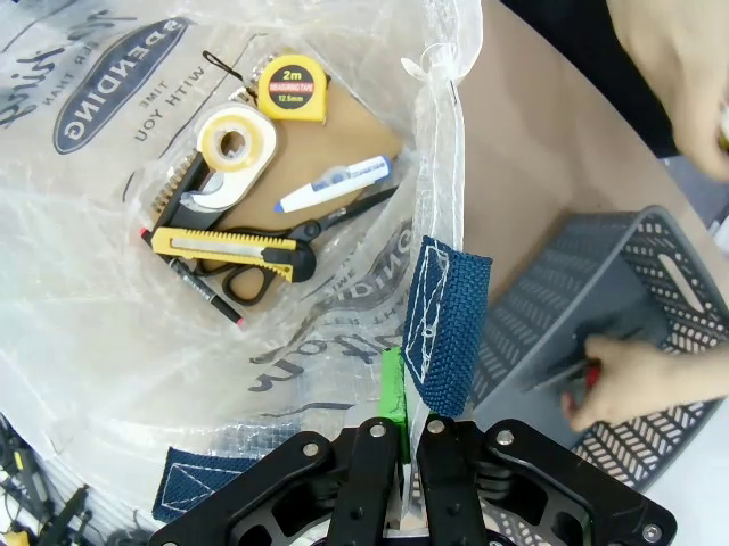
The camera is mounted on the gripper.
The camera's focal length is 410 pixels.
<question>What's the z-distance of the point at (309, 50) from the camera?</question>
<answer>About 34.3 cm.</answer>
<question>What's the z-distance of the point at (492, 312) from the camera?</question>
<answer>About 39.2 cm.</answer>
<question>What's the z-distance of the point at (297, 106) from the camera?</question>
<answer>About 32.6 cm.</answer>
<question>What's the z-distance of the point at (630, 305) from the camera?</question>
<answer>About 40.2 cm.</answer>
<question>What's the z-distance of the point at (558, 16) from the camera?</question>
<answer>About 34.7 cm.</answer>
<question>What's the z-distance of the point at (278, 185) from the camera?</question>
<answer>About 36.9 cm.</answer>
